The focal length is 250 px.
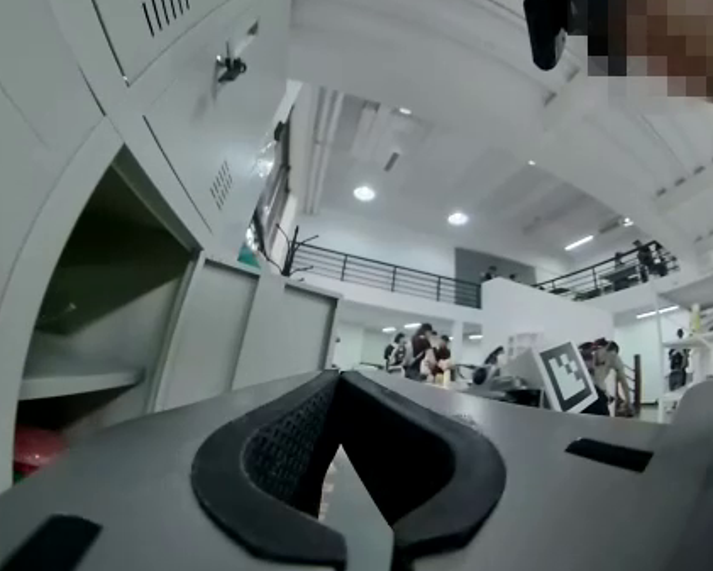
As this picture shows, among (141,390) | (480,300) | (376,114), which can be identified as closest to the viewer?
(141,390)

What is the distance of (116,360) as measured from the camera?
32.3 cm

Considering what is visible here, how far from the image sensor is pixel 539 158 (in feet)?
4.883

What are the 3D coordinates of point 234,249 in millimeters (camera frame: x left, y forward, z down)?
(393, 768, -109)

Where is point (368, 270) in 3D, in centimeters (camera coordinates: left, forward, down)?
(-31.3, 667.3, -39.1)

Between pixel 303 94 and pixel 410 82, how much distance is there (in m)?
2.964

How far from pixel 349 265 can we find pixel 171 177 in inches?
250.70

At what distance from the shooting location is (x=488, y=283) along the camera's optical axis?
7.144 m

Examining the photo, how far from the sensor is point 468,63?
3.769ft

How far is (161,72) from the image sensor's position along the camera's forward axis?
0.440 feet

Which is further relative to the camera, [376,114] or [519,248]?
[519,248]

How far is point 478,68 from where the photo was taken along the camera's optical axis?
1163 millimetres

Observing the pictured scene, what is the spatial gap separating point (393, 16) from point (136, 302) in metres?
1.692

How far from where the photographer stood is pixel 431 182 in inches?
199.32

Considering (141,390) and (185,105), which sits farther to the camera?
(141,390)

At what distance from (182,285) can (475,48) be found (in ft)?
5.902

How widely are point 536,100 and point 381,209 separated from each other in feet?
16.536

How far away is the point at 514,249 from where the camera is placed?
268.02 inches

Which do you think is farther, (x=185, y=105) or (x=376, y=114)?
(x=376, y=114)

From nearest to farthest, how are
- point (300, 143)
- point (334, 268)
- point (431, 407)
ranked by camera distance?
point (431, 407) < point (300, 143) < point (334, 268)

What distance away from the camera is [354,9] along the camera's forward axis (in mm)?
914

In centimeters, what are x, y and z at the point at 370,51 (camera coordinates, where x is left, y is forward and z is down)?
(-10.4, 111.4, -132.5)

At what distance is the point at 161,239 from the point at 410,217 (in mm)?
6443
